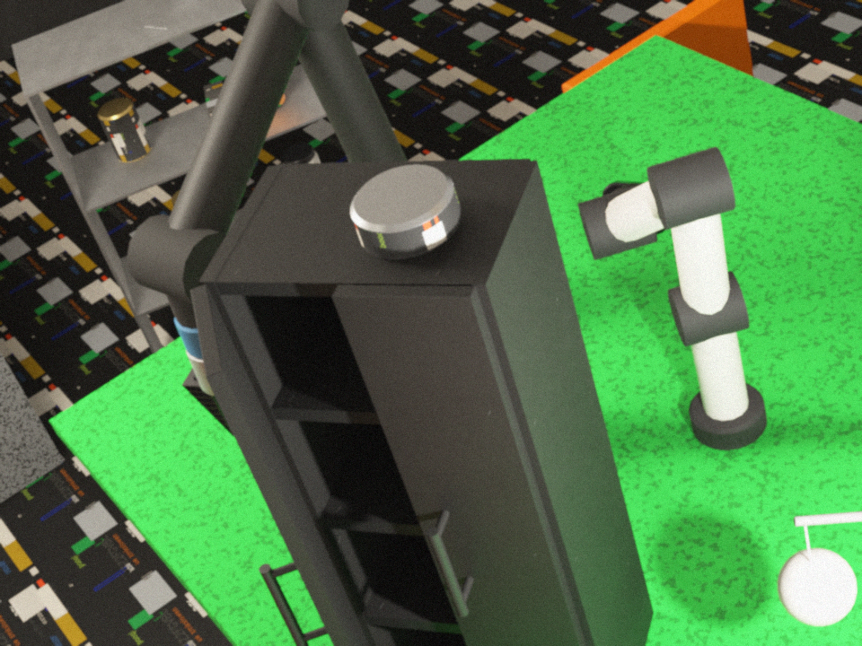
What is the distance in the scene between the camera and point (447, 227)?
1.231 meters

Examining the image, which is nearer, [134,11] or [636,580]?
[636,580]

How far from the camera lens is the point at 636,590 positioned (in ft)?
5.250

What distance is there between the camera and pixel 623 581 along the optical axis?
1556mm

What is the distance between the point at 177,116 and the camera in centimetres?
322.0

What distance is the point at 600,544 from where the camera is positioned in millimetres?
1479

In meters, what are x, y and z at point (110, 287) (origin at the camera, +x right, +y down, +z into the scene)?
(-0.775, -0.086, 3.800)

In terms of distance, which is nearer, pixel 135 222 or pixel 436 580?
pixel 436 580

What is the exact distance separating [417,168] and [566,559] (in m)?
0.381

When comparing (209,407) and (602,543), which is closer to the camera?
(602,543)

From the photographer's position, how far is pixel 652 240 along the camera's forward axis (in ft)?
5.685

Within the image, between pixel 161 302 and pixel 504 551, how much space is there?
1949 mm

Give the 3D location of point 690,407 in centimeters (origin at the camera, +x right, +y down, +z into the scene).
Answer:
(30.3, 9.9, 183.4)

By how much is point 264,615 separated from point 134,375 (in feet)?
1.728

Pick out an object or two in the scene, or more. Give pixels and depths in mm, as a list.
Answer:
- can [406,212]: 1222 mm

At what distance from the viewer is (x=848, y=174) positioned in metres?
2.134

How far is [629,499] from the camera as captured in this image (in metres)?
1.796

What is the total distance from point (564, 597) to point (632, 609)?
0.206 meters
